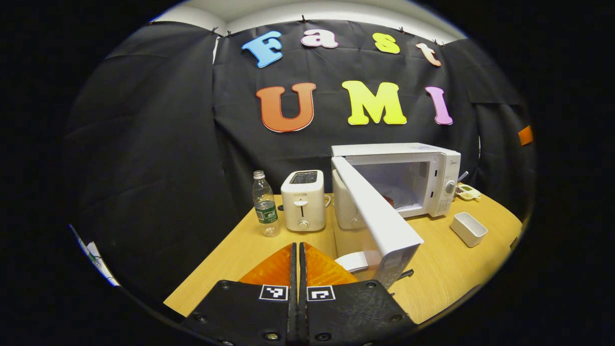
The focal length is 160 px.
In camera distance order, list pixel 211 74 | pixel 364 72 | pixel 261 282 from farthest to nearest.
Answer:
pixel 364 72 > pixel 211 74 > pixel 261 282

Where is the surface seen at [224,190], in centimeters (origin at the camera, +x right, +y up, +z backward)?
(-41.6, -9.7, -72.5)

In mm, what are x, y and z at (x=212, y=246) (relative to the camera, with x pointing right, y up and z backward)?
(-480, -430, -635)

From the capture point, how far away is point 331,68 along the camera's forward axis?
2.198 ft

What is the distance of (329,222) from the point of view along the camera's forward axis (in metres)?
0.48

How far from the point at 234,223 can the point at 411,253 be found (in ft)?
2.87

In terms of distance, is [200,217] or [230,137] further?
[230,137]

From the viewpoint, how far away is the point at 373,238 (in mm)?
103

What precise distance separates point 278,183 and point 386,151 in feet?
1.76

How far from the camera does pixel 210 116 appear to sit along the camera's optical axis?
62.4cm

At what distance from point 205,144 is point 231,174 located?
0.23 m

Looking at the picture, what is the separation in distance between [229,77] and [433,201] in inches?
42.64

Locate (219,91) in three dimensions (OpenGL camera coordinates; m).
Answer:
(-0.447, 0.479, -0.637)

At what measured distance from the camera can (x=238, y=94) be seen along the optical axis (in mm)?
668

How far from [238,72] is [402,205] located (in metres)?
1.02

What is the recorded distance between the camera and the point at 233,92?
0.66m

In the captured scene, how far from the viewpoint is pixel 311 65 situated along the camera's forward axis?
669 millimetres

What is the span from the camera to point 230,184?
758 mm

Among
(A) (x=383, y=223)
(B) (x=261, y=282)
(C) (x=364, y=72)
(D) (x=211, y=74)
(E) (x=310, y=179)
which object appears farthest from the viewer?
(C) (x=364, y=72)

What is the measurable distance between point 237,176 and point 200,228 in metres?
0.36

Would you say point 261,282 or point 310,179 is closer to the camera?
point 261,282

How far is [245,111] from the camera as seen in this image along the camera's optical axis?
2.274 ft

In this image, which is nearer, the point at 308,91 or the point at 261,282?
the point at 261,282
